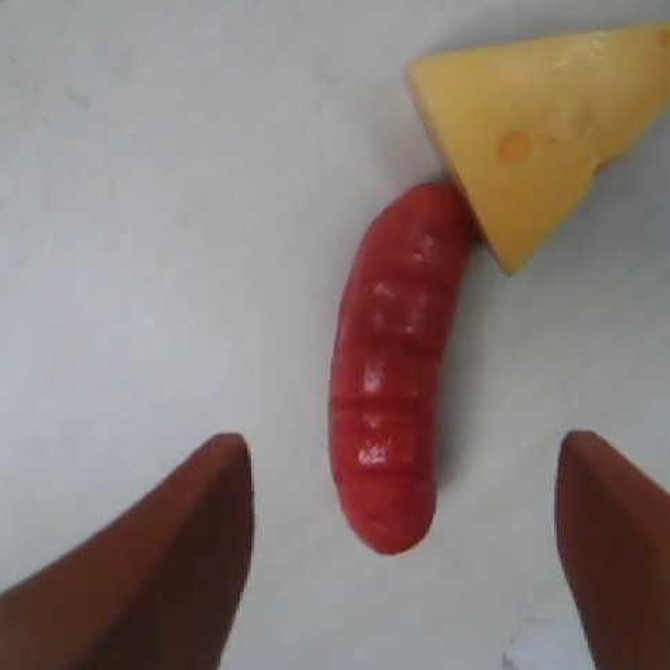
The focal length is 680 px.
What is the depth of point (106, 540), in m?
0.083
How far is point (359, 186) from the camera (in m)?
0.176
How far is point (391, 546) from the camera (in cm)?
17.5
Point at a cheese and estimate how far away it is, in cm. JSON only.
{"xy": [552, 126], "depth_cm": 14.7}
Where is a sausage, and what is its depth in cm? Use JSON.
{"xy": [392, 377], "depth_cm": 16.1}
